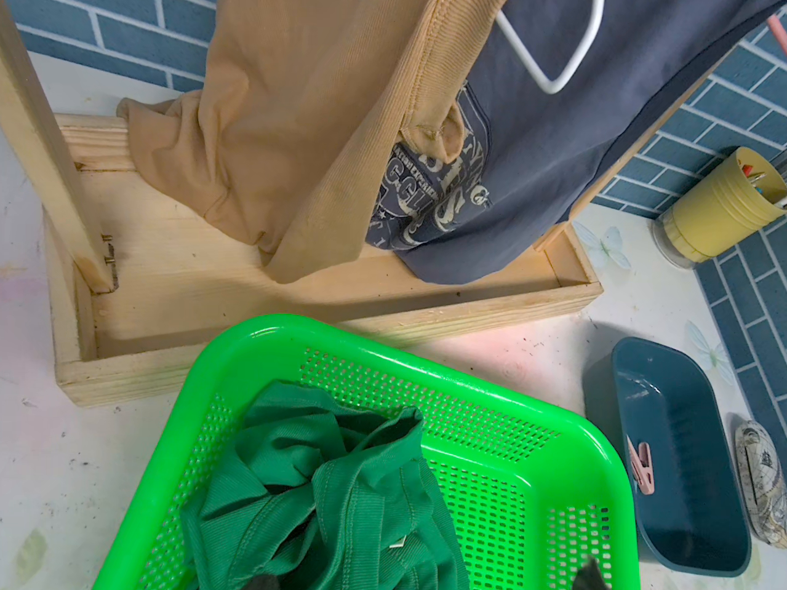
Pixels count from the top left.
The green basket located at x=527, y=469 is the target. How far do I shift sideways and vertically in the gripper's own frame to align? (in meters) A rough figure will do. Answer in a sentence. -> You'd move 0.11m right and 0.22m down.
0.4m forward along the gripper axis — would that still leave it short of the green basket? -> Nope.
